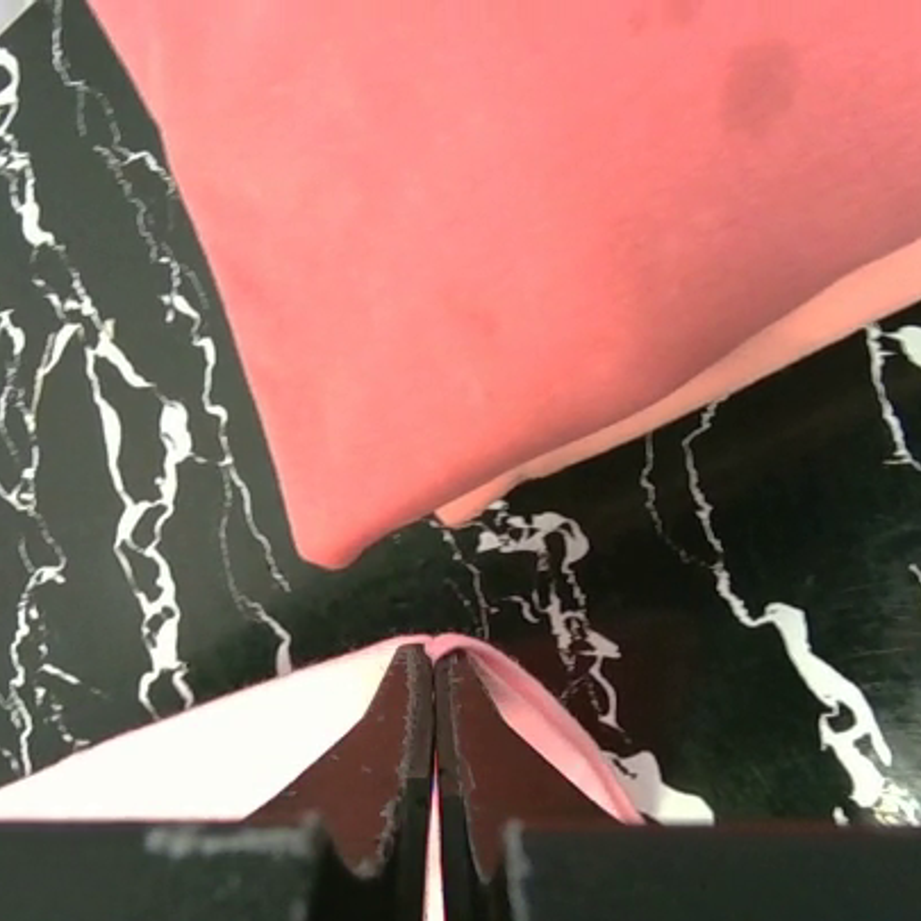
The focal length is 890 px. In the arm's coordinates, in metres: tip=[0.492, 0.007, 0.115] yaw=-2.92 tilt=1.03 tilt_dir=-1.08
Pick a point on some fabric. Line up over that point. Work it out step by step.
Fabric: at (508, 233)
Going straight down, the gripper lands at: (590, 661)
Gap right in the picture ≈ 0.011 m (measured parallel to the ground, though from here the point appears left of the landing spot)
Gap up in the picture ≈ 0.080 m
Picture right, in the arm's axes = (cos(yaw), sin(yaw)) = (cos(-2.92), sin(-2.92)) = (-0.976, -0.220)
Picture up, in the arm's axes = (-sin(yaw), cos(yaw)) = (0.220, -0.976)
Move = gap right × picture right + gap up × picture up = 0.011 × (-0.976, -0.220) + 0.080 × (0.220, -0.976) = (0.007, -0.081) m
Target = tip + move = (0.492, 0.007) + (0.007, -0.081) = (0.499, -0.074) m
Distance to move = √(0.007² + (-0.081)²) = 0.081 m
Already lined up (within 0.02 m)? 0.081 ≥ 0.02, so no
